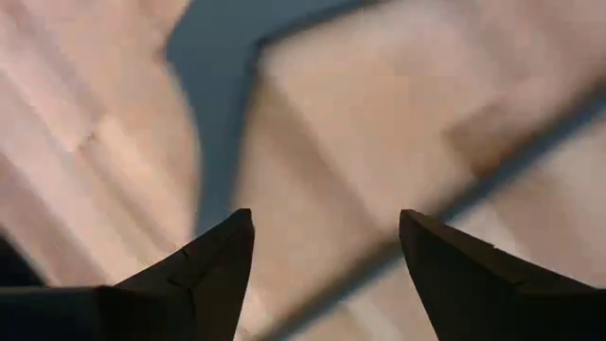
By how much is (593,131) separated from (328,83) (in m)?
0.098

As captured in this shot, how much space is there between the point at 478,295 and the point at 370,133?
76 mm

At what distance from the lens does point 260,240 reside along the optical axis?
156 millimetres

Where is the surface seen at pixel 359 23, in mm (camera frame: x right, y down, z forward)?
(23, -58, 118)

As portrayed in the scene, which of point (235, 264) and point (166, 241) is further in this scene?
point (166, 241)

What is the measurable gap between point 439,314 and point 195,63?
0.137 metres

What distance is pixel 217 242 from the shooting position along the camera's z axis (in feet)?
0.246

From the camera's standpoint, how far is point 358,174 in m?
0.134

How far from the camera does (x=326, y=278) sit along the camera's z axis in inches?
5.97

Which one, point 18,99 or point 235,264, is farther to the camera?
point 18,99

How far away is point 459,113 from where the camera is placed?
118mm

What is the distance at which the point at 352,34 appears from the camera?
0.394 feet

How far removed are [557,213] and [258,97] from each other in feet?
0.427

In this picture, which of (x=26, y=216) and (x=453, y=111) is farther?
(x=26, y=216)

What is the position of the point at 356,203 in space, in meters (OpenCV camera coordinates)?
(0.025, 0.014, 0.138)

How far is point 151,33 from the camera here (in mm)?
142

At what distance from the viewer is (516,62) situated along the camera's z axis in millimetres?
108
